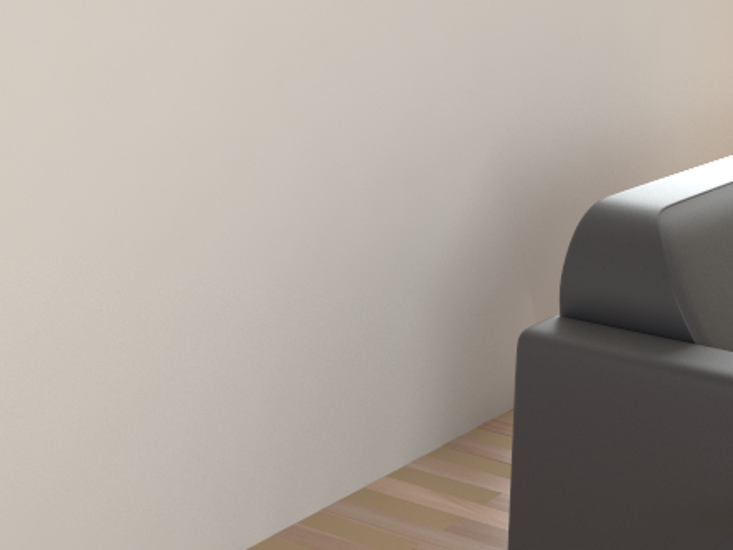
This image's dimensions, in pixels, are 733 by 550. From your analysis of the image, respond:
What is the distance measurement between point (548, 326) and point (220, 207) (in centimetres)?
75

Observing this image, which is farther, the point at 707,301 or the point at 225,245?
the point at 225,245

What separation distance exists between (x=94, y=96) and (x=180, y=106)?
22cm

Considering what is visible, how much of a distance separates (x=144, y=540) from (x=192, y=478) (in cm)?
16

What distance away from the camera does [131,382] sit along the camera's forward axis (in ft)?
9.36

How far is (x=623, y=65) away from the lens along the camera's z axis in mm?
4346

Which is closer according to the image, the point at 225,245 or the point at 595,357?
the point at 595,357

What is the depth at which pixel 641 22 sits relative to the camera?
4.40 metres

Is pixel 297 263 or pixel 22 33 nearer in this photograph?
pixel 22 33

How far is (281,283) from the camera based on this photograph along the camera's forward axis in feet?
10.4

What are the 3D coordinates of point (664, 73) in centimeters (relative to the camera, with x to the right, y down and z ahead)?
(96, -65, 459)

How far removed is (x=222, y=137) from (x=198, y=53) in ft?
0.62

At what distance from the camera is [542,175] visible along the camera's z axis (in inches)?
159

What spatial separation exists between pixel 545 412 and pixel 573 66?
69.0 inches

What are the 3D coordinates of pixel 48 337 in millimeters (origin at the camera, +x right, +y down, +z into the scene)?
(-565, 108, 2661)

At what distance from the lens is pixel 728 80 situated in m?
5.04

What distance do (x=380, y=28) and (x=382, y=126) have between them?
23 cm

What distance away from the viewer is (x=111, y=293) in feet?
9.08

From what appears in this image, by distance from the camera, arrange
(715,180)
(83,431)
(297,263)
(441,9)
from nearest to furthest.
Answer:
(83,431) → (715,180) → (297,263) → (441,9)

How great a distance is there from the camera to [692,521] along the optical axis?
2.44 metres

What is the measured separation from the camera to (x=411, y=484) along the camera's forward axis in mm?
3590

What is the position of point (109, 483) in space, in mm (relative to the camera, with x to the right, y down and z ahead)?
(-485, 390, 2859)

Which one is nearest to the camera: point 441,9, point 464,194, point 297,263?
point 297,263
